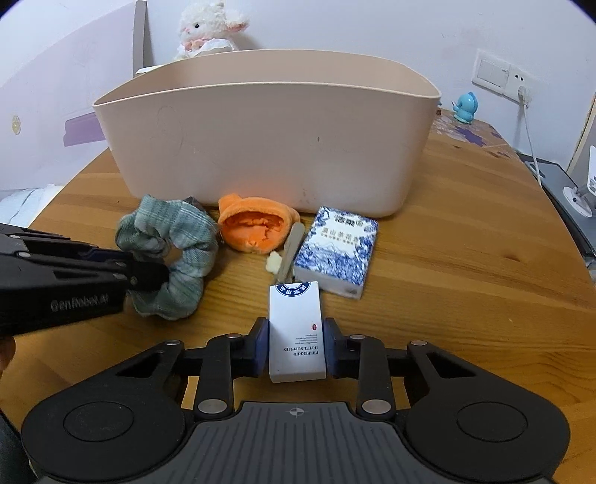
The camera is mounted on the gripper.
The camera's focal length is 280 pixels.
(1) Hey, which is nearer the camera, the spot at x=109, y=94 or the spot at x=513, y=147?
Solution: The spot at x=109, y=94, by the look of it.
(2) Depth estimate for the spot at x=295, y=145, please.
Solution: About 17.9 cm from the camera.
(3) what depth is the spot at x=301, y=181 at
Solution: Its depth is about 20.4 cm.
